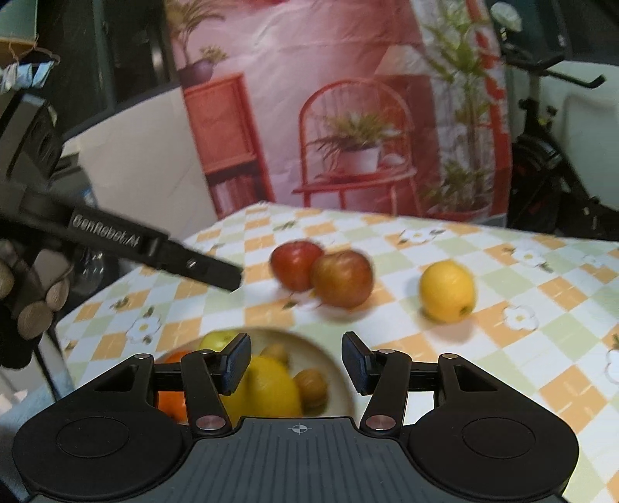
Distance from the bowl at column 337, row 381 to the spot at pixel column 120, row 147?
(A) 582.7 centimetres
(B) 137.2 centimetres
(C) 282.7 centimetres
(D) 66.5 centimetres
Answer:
(B)
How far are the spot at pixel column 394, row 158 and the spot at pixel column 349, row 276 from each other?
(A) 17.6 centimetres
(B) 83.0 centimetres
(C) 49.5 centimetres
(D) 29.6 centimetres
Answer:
(B)
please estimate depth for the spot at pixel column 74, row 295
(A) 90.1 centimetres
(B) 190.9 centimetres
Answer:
(A)
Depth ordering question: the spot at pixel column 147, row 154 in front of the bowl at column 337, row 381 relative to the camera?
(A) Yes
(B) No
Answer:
(B)
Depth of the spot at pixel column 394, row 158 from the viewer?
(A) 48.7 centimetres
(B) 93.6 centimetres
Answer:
(B)
